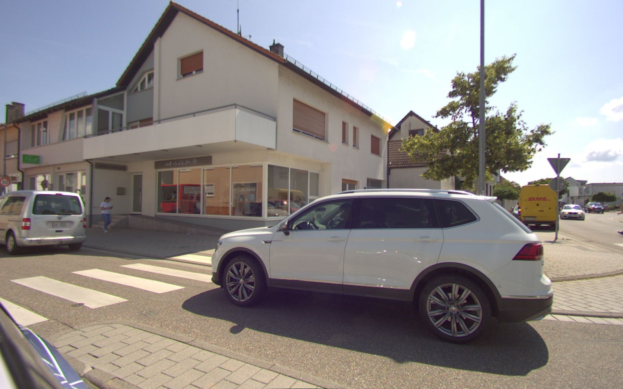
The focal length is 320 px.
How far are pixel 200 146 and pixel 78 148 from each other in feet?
31.3

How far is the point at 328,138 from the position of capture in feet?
53.9

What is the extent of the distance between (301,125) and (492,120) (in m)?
8.13

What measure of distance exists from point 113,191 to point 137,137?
223 inches

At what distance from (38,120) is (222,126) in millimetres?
17958

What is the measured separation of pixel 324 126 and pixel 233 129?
6523mm

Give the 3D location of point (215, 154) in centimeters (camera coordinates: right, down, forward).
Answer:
(-414, -173, 1477)

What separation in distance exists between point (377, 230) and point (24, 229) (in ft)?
31.0

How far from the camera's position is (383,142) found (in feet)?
75.3

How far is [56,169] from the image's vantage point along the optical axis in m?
19.6

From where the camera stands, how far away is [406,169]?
23.1 meters

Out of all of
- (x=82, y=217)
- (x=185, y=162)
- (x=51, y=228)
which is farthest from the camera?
(x=185, y=162)

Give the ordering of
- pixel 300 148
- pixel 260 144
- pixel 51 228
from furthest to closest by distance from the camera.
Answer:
pixel 300 148, pixel 260 144, pixel 51 228

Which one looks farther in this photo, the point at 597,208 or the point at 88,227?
the point at 597,208

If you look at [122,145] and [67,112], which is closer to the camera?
[122,145]

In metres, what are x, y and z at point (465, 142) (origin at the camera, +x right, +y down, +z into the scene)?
(4.35, -1.36, 8.86)

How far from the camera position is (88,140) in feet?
54.5

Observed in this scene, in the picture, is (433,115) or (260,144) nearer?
(433,115)

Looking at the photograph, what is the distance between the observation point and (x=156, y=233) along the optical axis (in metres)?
14.5

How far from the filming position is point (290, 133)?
44.8 ft

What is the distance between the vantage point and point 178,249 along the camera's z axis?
1026 centimetres

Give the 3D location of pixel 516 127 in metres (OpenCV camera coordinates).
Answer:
(4.81, -1.47, 7.41)

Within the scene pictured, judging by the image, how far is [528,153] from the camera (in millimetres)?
7747
